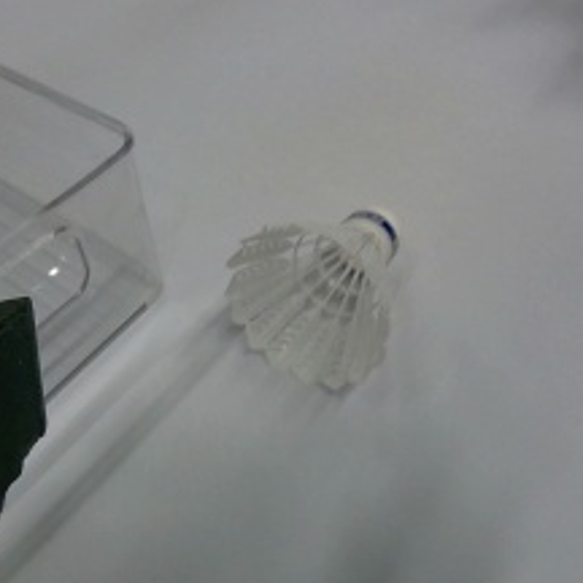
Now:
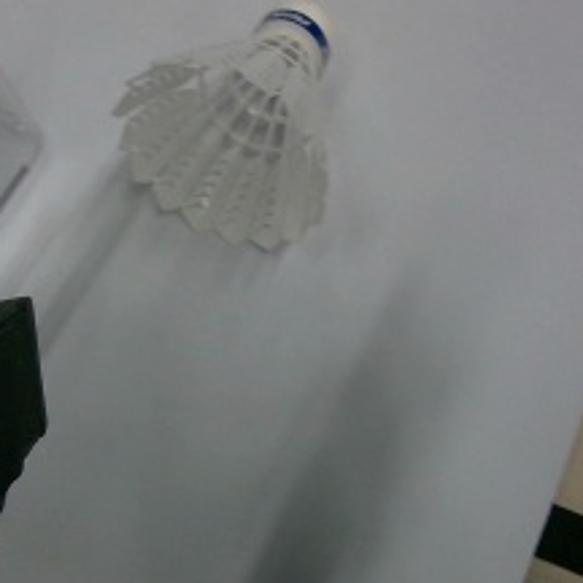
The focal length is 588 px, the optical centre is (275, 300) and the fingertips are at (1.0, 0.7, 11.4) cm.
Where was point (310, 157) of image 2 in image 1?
[377, 319]
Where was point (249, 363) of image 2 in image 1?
[306, 485]
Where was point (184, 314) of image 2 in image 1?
[255, 436]
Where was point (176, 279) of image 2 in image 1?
[252, 406]
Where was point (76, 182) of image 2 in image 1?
[182, 321]
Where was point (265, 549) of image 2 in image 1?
out of view
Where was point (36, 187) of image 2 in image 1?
[149, 322]
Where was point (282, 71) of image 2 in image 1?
[360, 245]
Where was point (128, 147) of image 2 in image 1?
[231, 294]
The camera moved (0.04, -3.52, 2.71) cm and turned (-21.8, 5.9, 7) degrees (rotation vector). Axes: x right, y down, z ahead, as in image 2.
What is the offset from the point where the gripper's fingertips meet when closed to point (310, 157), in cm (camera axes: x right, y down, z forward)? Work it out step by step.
Match in image 1: (377, 319)
Lens distortion: small
With the camera's turn undone = (377, 319) rotated by (21.8, -5.9, -7) degrees = (307, 78)
Parallax in y = 78 − 157 = -79 px
Pixels from centre = 78 − 300 = -222 px
Depth = (focal length × move down − pixels from centre × move ahead) ÷ parallax = (588 × (-3.52) − (-222) × 2.71) ÷ (-79) = (-2069.76 − (-601.62)) ÷ (-79) = -1468.14 ÷ (-79) = 18.6 cm
Right of the camera = (x − centre x) × depth ÷ focal length = (310 − 275) × 18.6 ÷ 588 = 1.1 cm
Down from the camera = (y − centre y) × depth ÷ focal length = (157 − 300) × 18.6 ÷ 588 = -4.5 cm
Offset = (right, down, depth) − fingertips = (1.1, -4.5, 18.6) − (1.0, 0.7, 11.4) = (0.1, -5.2, 7.2) cm
Between the fingers? no
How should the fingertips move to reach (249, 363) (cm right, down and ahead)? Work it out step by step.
Match in image 1: (306, 485)
Lens distortion: small
With the camera's turn undone = (306, 485) rotated by (21.8, -5.9, -7) degrees = (253, 254)
Parallax in y = 254 − 363 = -109 px
Pixels from centre = 254 − 300 = -46 px
Depth = (focal length × move down − pixels from centre × move ahead) ÷ parallax = (588 × (-3.52) − (-46) × 2.71) ÷ (-109) = (-2069.76 − (-124.66)) ÷ (-109) = -1945.1 ÷ (-109) = 17.8 cm
Right of the camera = (x − centre x) × depth ÷ focal length = (249 − 275) × 17.8 ÷ 588 = -0.8 cm
Down from the camera = (y − centre y) × depth ÷ focal length = (363 − 300) × 17.8 ÷ 588 = 1.9 cm
Offset = (right, down, depth) − fingertips = (-0.8, 1.9, 17.8) − (1.0, 0.7, 11.4) = (-1.8, 1.2, 6.4) cm
Between the fingers? no
